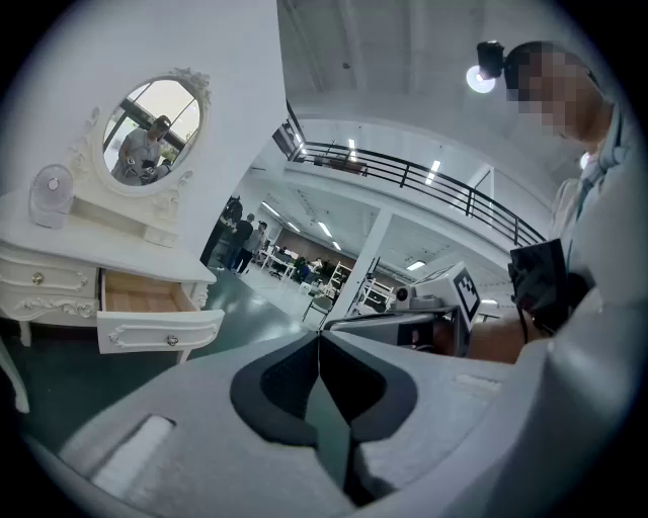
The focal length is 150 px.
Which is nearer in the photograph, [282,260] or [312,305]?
[312,305]

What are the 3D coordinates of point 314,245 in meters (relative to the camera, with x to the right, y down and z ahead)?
(-0.241, -0.401, 5.085)

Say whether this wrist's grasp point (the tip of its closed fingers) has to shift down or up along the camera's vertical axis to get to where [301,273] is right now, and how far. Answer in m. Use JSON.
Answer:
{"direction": "down", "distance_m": 0.475}

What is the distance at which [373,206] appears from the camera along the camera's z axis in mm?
2718

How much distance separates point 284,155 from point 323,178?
4.057ft

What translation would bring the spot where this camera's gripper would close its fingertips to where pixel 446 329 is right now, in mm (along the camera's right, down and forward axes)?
(112, 17, 6)

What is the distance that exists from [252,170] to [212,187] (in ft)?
11.020

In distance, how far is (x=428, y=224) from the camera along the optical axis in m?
2.309

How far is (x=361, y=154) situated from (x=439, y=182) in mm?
1831

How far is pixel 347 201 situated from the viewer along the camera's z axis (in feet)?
10.001

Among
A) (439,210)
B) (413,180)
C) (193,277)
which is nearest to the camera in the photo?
(193,277)

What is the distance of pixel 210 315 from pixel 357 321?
533 millimetres

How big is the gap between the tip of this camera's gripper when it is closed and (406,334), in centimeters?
6.8

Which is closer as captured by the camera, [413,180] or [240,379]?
[240,379]

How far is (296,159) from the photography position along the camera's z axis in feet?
11.153

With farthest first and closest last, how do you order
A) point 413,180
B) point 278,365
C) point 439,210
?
point 413,180, point 439,210, point 278,365

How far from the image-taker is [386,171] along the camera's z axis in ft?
9.210

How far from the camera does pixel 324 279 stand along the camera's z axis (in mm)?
4734

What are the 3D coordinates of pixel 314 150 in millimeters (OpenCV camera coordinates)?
(-181, -2725, 3411)

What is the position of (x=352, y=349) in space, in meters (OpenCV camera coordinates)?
(0.017, 0.050, 0.075)

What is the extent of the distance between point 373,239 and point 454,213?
1623 mm

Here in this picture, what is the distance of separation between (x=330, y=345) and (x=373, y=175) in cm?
348.1

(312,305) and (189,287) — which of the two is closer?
(189,287)

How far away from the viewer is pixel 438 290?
5.34 inches

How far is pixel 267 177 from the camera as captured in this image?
338.8 cm

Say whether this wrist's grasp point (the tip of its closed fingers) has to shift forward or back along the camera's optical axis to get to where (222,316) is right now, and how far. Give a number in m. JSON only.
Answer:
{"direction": "forward", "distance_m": 0.366}

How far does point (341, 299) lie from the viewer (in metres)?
2.355
